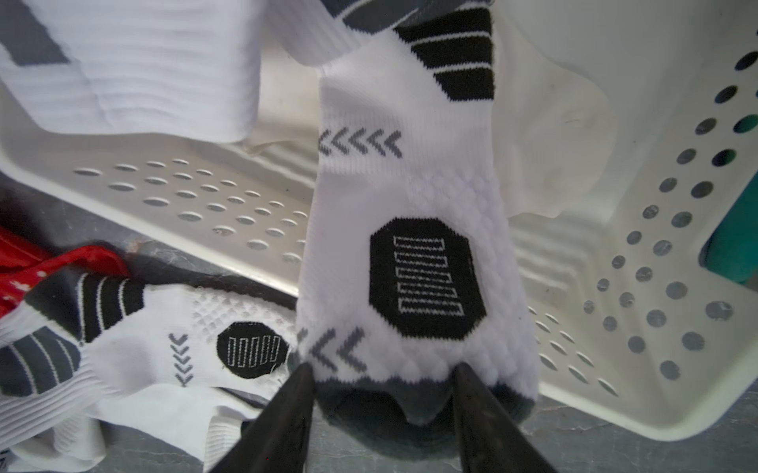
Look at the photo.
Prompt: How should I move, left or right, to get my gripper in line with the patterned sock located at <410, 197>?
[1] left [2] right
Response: [2]

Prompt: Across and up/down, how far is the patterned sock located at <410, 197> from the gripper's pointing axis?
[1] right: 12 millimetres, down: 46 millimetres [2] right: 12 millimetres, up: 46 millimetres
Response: [2]

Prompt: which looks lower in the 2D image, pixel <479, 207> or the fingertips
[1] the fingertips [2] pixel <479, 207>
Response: [1]

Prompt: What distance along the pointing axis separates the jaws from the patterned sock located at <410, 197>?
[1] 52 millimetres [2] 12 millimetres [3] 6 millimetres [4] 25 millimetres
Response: [1]

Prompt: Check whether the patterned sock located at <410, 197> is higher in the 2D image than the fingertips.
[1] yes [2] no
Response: [1]

